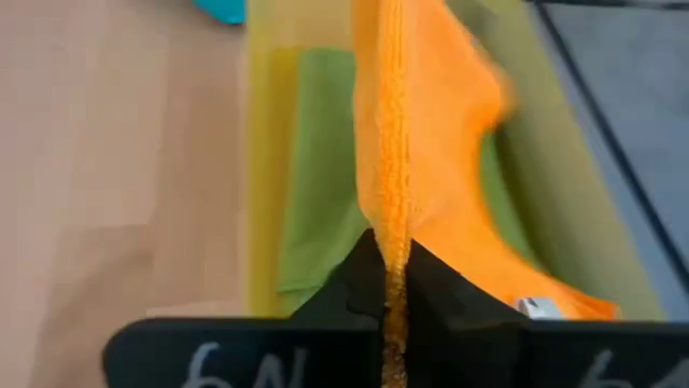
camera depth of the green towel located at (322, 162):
9.2 in
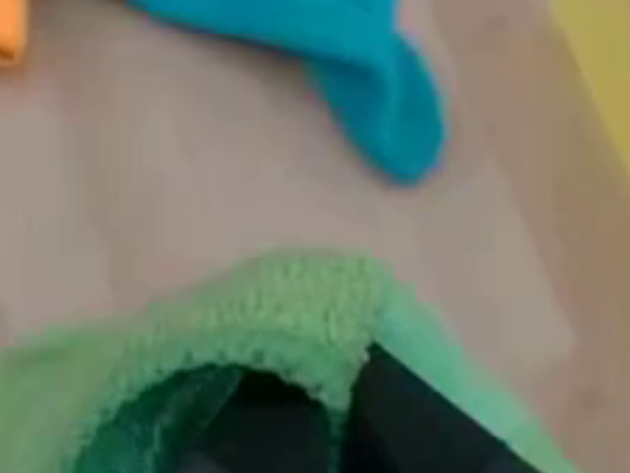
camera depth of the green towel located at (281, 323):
3.9 in
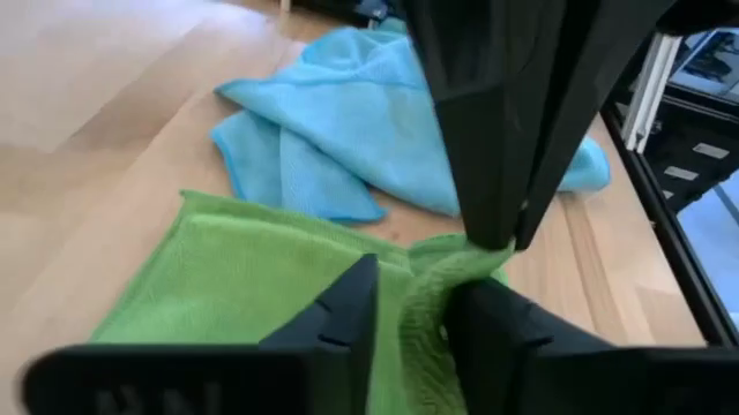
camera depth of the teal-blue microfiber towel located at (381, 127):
11.6 in
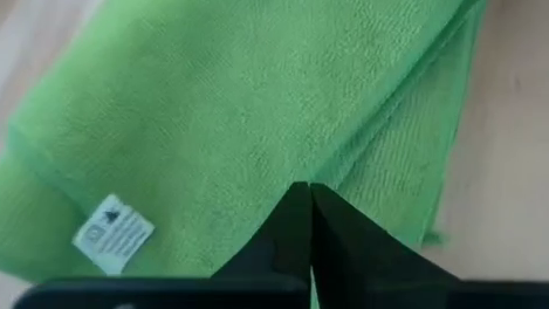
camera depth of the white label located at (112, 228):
5.4 in
